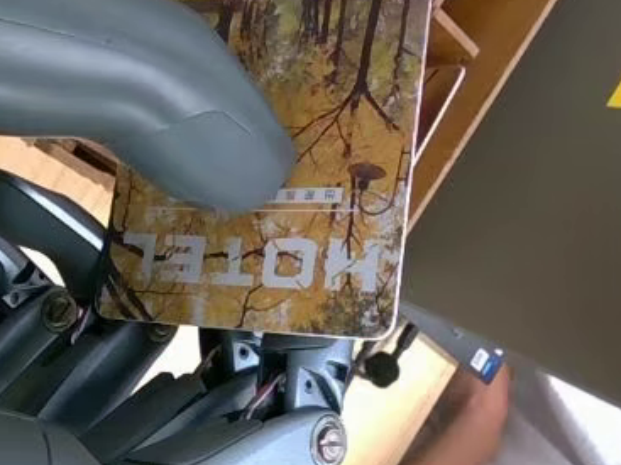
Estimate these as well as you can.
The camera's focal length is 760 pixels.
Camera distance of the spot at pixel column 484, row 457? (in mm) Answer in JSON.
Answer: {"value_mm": 629}
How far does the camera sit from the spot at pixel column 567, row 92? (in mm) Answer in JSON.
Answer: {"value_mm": 403}
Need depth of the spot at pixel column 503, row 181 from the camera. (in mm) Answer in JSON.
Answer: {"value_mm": 404}
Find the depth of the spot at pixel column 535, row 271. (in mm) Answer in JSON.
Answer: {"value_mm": 366}
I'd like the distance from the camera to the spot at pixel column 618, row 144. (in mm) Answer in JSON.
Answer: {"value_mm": 369}
